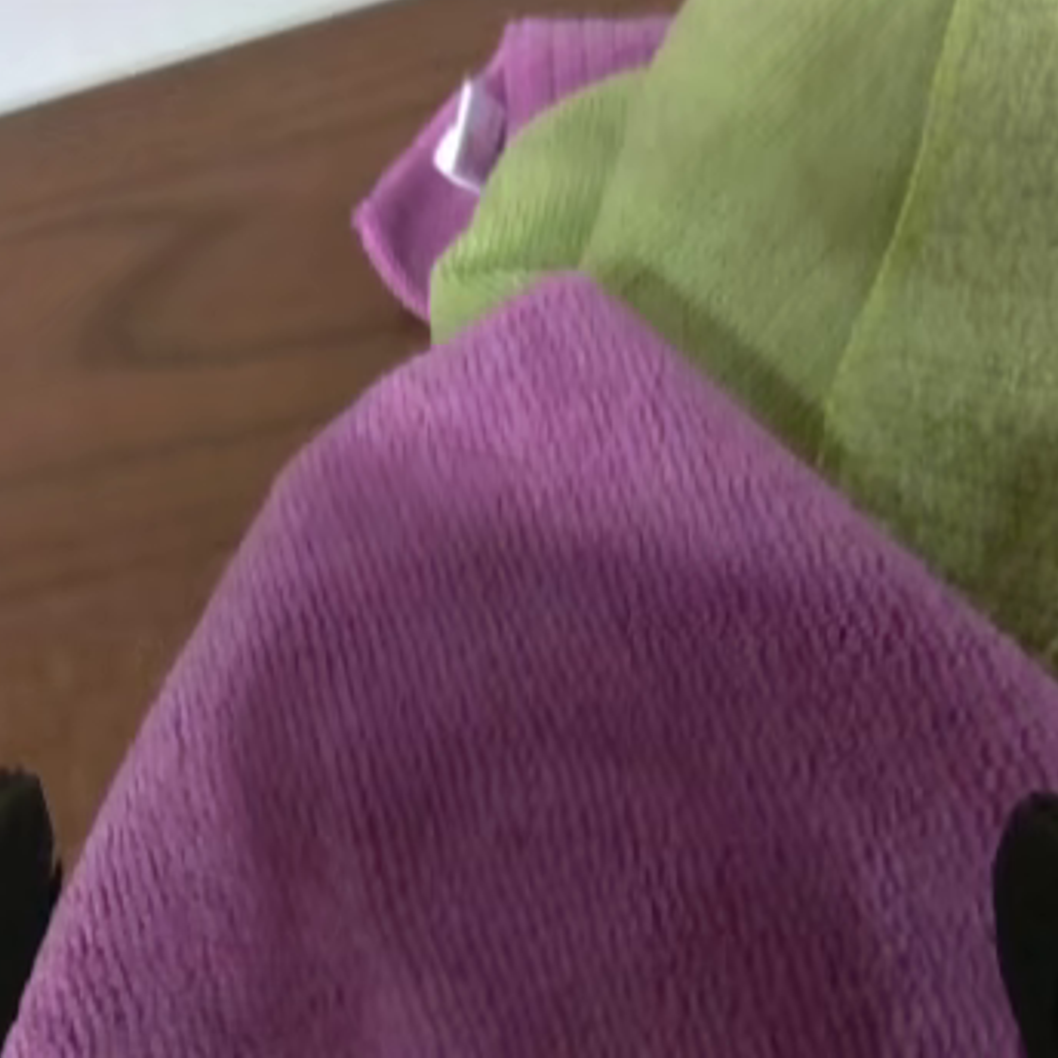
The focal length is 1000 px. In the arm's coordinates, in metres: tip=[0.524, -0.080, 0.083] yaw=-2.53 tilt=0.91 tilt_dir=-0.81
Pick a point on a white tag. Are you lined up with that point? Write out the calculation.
White tag: at (472, 146)
Spot straight below the gripper: (551, 888)
Error right in the image ≈ -0.025 m
Error up in the image ≈ 0.168 m
Image right, in the arm's axes = (cos(yaw), sin(yaw)) = (cos(-2.53), sin(-2.53)) = (-0.819, -0.574)
Image up, in the arm's axes = (-sin(yaw), cos(yaw)) = (0.574, -0.819)
Move = error right · image right + error up · image up = -0.025 · (-0.819, -0.574) + 0.168 · (0.574, -0.819) = (0.117, -0.123) m
Goal = tip + move = (0.524, -0.080) + (0.117, -0.123) = (0.641, -0.203) m
Distance to move = √(0.117² + (-0.123)²) = 0.170 m
Lined up (within 0.02 m)? 0.170 ≥ 0.02, so no
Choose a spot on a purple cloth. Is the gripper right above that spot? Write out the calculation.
Purple cloth: at (561, 56)
Spot straight below the gripper: (551, 888)
Error right in the image ≈ -0.003 m
Error up in the image ≈ 0.187 m
Image right, in the arm's axes = (cos(yaw), sin(yaw)) = (cos(-2.53), sin(-2.53)) = (-0.819, -0.574)
Image up, in the arm's axes = (-sin(yaw), cos(yaw)) = (0.574, -0.819)
Move = error right · image right + error up · image up = -0.003 · (-0.819, -0.574) + 0.187 · (0.574, -0.819) = (0.110, -0.151) m
Goal = tip + move = (0.524, -0.080) + (0.110, -0.151) = (0.634, -0.231) m
Distance to move = √(0.110² + (-0.151)²) = 0.187 m
Lined up (within 0.02 m)? 0.187 ≥ 0.02, so no
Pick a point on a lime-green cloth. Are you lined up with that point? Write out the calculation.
Lime-green cloth: at (1044, 207)
Spot straight below the gripper: (551, 888)
Error right in the image ≈ 0.069 m
Error up in the image ≈ 0.087 m
Image right, in the arm's axes = (cos(yaw), sin(yaw)) = (cos(-2.53), sin(-2.53)) = (-0.819, -0.574)
Image up, in the arm's axes = (-sin(yaw), cos(yaw)) = (0.574, -0.819)
Move = error right · image right + error up · image up = 0.069 · (-0.819, -0.574) + 0.087 · (0.574, -0.819) = (-0.007, -0.111) m
Goal = tip + move = (0.524, -0.080) + (-0.007, -0.111) = (0.517, -0.191) m
Distance to move = √((-0.007)² + (-0.111)²) = 0.111 m
Lined up (within 0.02 m)? 0.111 ≥ 0.02, so no
